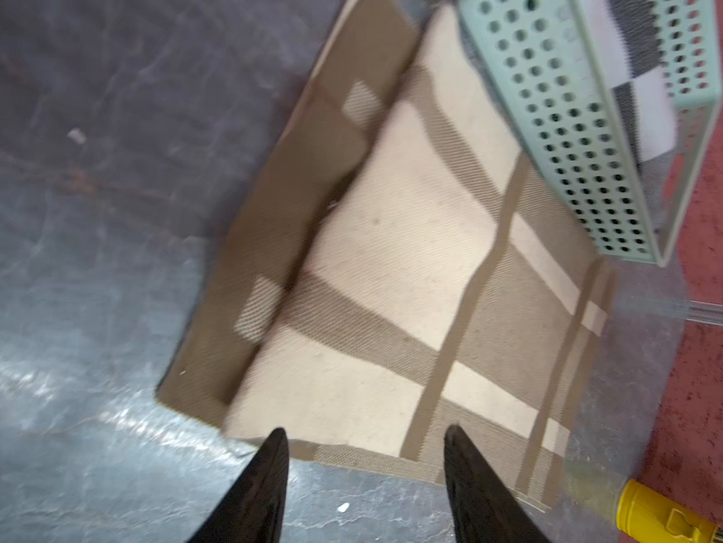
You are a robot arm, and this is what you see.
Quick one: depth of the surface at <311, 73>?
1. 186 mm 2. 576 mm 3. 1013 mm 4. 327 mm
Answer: 1
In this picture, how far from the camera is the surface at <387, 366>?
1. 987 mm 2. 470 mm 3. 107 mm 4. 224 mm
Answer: 4
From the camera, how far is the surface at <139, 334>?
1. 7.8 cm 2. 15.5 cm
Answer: 2
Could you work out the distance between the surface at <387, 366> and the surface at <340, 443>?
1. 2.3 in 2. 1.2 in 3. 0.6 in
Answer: 1
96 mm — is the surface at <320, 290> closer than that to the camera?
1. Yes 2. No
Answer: 2
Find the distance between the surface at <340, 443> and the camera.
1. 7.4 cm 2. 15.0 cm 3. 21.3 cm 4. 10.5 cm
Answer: 3
